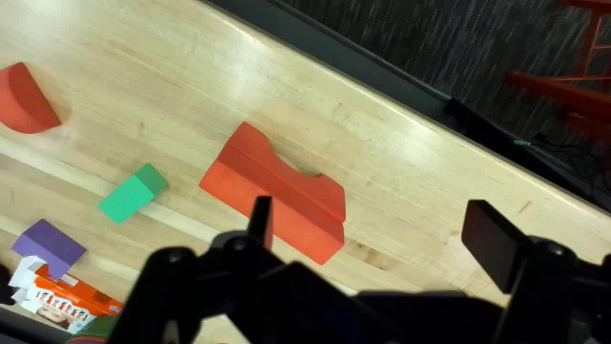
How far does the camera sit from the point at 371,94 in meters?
0.397

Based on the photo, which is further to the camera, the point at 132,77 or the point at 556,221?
the point at 556,221

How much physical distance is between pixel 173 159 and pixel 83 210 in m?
0.166

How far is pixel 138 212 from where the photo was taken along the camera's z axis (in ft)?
1.605

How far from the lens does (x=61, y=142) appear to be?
0.447 m

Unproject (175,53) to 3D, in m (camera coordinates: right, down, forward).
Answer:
(-0.144, -0.132, 0.389)

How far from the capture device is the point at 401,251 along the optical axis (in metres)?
0.487

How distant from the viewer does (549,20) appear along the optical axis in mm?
1209

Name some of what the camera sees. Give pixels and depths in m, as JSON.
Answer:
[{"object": "small green arch block", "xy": [128, 198], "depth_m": 0.430}, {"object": "purple block", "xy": [50, 246], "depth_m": 0.485}, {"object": "red half-round block", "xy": [26, 102], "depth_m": 0.395}]

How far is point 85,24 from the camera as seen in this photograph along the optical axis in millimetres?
381

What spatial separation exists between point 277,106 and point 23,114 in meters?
0.282

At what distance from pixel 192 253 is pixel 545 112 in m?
1.603

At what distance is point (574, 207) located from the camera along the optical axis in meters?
0.442

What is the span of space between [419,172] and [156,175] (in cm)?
33.3

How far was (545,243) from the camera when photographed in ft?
0.394

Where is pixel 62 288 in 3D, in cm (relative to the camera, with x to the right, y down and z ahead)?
(-36.4, 17.4, 52.4)

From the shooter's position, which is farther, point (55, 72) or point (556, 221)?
point (556, 221)

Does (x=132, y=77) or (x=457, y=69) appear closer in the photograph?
(x=132, y=77)
